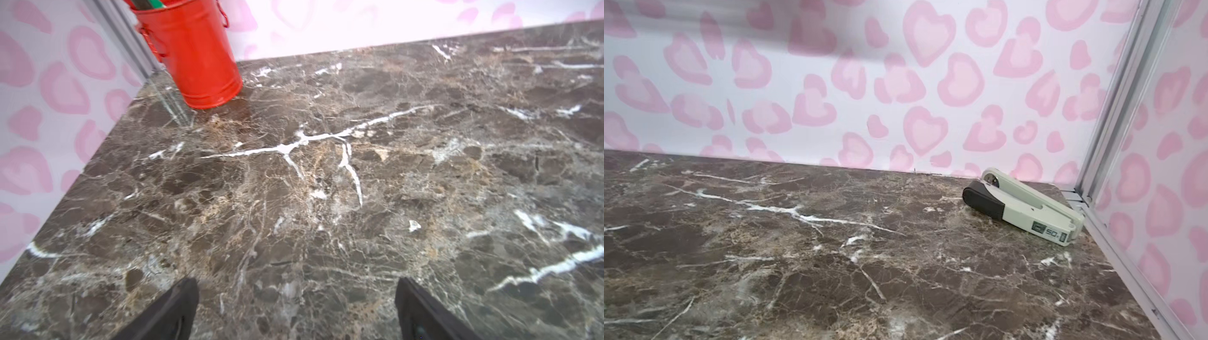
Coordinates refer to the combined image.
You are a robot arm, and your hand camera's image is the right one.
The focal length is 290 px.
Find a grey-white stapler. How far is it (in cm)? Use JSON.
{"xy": [1026, 211], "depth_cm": 35.9}
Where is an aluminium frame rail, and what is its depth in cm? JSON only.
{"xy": [1130, 83], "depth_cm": 42.2}
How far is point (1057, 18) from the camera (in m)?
0.408
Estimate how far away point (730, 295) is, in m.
0.251
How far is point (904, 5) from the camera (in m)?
0.396
